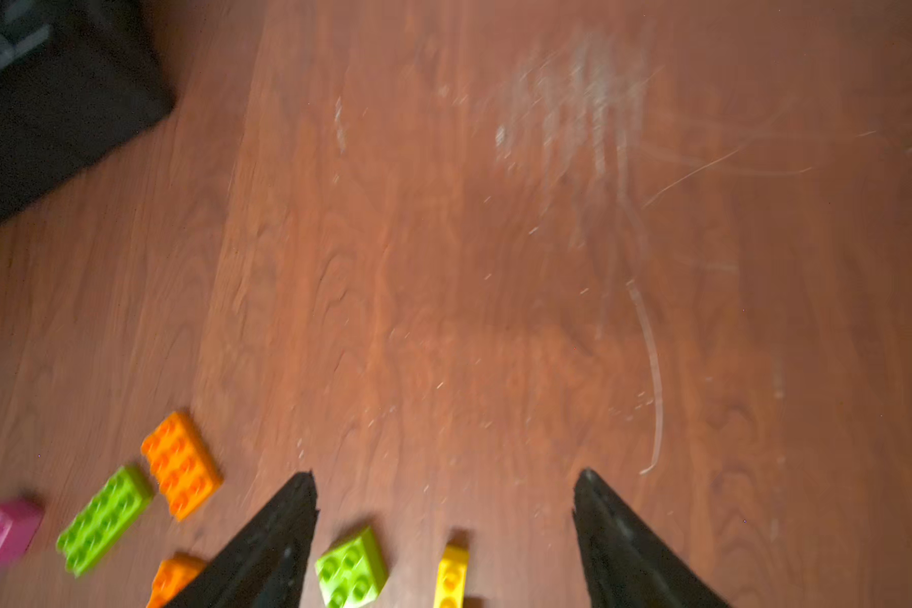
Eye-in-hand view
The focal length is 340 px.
Q: Would cropping away the left half of this picture keep the lime-green brick at (123, 499) in view?
A: No
Q: If someone said the camera shows the lime-green brick at (123, 499) on the gripper's right, would you disagree or agree?
A: Disagree
